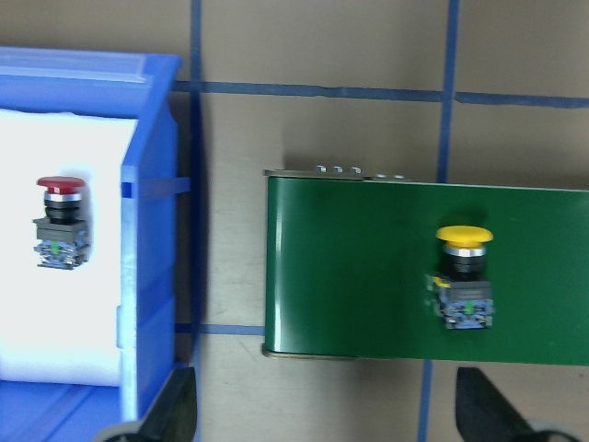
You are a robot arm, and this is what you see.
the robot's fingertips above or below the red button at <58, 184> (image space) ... below
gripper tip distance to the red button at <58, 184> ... 0.303 metres
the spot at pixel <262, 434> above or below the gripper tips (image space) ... below
